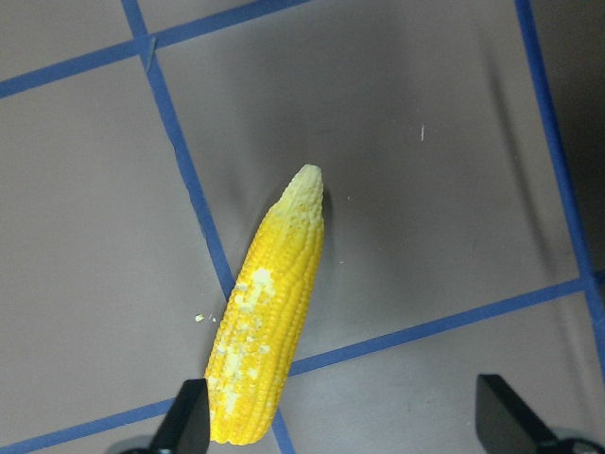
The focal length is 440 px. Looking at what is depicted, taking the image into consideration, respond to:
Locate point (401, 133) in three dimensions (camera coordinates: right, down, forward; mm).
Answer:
(64, -63, 290)

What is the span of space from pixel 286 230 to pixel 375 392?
145 millimetres

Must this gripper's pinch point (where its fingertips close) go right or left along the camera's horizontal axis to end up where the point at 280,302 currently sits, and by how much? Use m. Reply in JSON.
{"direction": "left", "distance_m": 0.027}

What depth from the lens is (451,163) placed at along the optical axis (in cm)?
29.3

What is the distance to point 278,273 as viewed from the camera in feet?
0.852

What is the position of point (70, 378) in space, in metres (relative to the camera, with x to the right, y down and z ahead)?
(-0.168, 0.107, 0.313)

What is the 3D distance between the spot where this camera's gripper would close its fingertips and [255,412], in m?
0.130

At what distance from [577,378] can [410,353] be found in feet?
0.407

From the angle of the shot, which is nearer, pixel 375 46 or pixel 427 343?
pixel 375 46

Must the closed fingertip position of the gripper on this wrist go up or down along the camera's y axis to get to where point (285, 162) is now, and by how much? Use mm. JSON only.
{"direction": "up", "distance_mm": 102}

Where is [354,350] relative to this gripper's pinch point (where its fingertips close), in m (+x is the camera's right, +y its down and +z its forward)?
(0.022, 0.029, 0.152)

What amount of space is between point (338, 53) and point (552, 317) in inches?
9.24

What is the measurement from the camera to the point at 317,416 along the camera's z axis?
0.320 m

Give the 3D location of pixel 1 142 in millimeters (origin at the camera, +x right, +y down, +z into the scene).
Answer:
(-200, -57, 288)

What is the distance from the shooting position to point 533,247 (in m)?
0.302

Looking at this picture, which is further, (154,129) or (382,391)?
(382,391)

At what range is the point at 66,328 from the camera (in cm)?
30.8

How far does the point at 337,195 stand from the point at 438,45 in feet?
0.379

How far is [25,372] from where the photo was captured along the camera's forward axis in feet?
1.024

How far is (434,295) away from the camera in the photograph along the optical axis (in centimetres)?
30.6

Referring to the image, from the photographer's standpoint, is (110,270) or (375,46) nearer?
(375,46)

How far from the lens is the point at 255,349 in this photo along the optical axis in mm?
263

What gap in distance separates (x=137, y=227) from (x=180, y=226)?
29mm

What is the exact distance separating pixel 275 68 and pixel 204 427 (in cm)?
22.0

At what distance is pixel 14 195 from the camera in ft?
0.963
